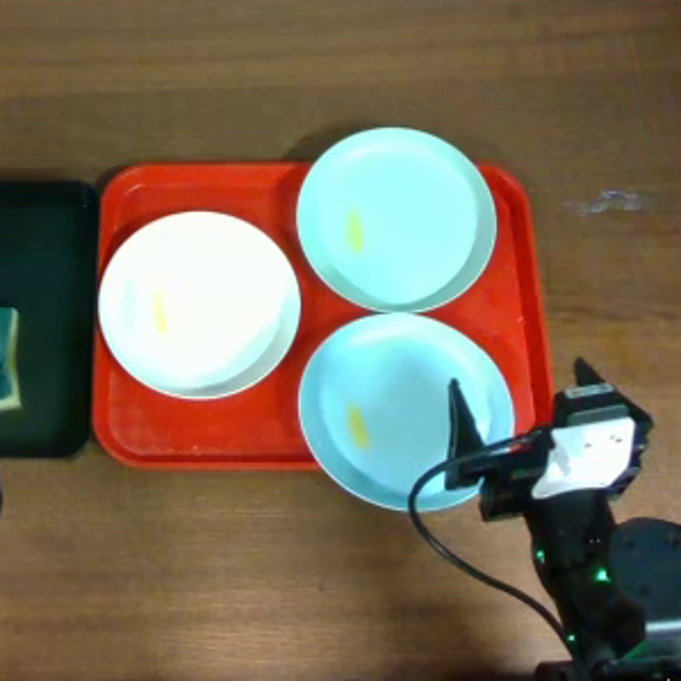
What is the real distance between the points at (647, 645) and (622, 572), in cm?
4.6
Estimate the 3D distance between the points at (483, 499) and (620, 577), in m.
0.153
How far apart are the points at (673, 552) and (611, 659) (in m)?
0.078
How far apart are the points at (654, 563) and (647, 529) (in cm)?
2.1
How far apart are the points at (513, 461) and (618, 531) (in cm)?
10.5
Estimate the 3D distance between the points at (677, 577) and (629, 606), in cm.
3.2
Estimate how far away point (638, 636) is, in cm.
60.1
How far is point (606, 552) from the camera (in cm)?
61.5
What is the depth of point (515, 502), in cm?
73.6
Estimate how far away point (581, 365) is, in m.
0.782
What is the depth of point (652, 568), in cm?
60.9
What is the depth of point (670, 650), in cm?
62.2
